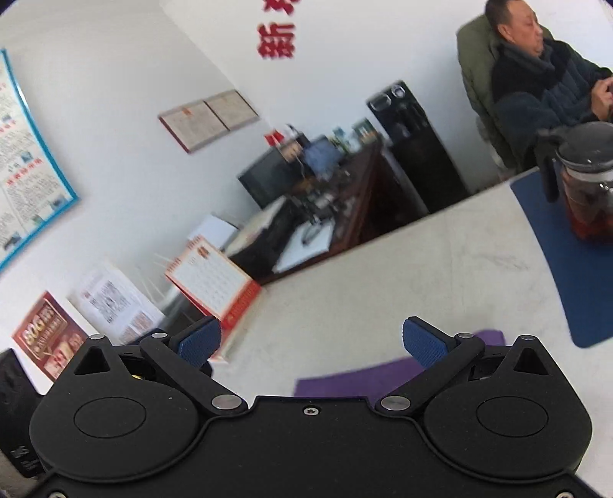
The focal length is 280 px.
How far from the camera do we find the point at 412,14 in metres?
1.28

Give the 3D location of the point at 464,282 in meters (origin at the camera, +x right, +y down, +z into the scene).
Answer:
(0.231, 0.052, 0.382)

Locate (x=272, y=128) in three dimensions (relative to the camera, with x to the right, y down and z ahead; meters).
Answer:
(-0.303, -0.951, 2.121)

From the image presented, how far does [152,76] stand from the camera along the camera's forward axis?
1378 millimetres

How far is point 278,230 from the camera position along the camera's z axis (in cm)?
114.3

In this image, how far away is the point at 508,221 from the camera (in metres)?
0.39

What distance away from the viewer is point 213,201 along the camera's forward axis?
146.4cm

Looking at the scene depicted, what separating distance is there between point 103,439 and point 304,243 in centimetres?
100.0

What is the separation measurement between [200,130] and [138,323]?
1246 mm

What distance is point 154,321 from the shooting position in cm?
83.2

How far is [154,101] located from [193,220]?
0.81 meters

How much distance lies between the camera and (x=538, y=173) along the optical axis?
0.41 meters

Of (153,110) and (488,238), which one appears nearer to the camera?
(488,238)

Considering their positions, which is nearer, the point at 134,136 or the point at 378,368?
the point at 378,368

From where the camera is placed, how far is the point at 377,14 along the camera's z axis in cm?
136.2

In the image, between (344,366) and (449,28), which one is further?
(449,28)

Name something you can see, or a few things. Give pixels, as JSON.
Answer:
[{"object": "glass teapot", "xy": [586, 184]}, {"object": "blue mat", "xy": [566, 252]}]

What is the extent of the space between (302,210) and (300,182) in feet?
2.16
